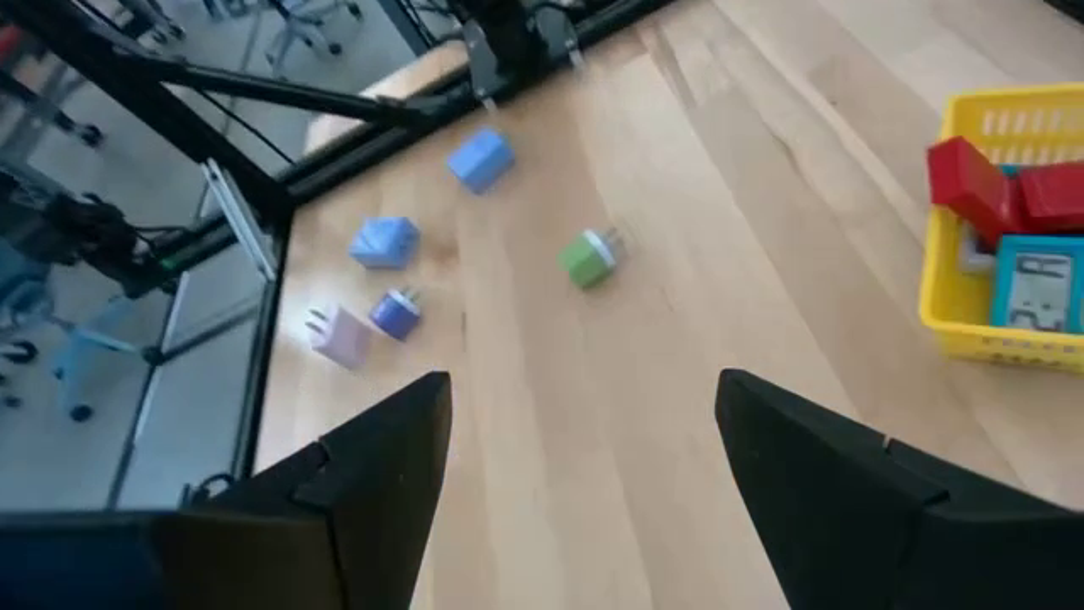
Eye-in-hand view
Determine whether the red block at 973,188 or the blue plug block at 480,161 is closer to the camera. the red block
Width across the blue plug block at 480,161, please. roughly 2.2 inches
